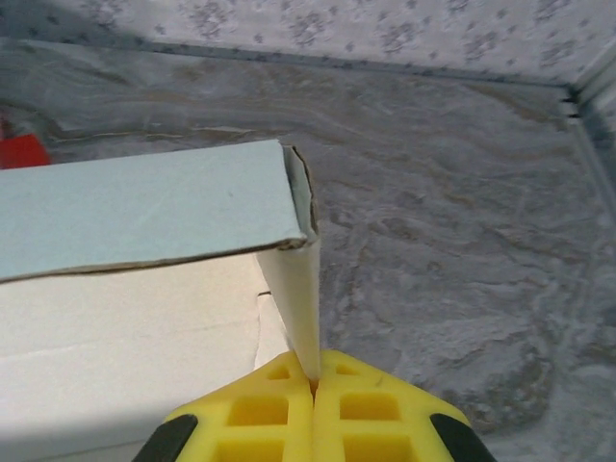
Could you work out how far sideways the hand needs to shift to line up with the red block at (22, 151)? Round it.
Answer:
26cm left.
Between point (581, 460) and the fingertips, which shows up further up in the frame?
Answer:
The fingertips.
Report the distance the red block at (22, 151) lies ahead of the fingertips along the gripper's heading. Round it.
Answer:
26cm.
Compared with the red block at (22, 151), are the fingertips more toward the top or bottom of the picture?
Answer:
Bottom.
